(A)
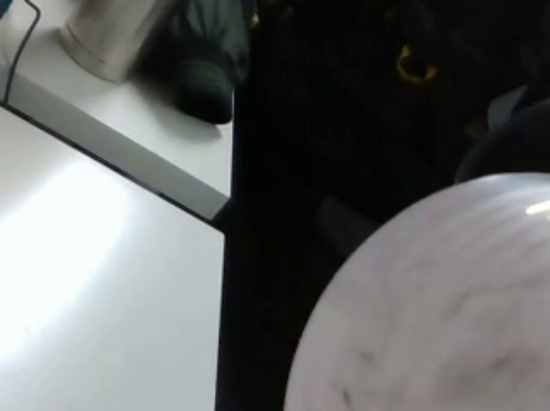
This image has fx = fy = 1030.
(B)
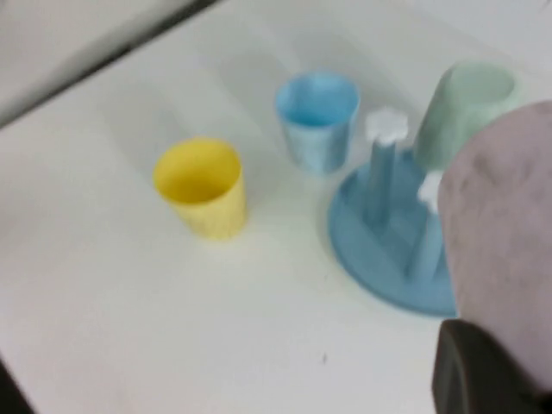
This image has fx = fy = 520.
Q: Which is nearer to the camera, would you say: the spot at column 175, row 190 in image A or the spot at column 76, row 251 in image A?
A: spot at column 76, row 251 in image A
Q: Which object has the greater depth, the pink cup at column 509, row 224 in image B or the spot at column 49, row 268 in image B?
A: spot at column 49, row 268 in image B
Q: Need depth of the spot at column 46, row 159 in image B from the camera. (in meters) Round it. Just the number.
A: 0.60
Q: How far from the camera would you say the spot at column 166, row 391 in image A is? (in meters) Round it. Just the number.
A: 0.82
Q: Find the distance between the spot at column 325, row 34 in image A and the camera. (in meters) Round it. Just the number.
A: 1.93
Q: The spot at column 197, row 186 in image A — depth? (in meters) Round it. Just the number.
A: 1.10
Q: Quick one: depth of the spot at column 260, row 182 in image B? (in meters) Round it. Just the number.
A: 0.55
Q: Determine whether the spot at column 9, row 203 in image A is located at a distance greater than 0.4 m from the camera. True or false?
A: True.
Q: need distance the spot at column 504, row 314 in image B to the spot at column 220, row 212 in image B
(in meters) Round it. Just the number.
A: 0.37
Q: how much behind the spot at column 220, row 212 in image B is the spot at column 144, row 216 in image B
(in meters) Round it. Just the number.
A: 0.08
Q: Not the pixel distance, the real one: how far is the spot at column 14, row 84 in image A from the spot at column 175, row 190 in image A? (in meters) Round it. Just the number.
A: 0.19
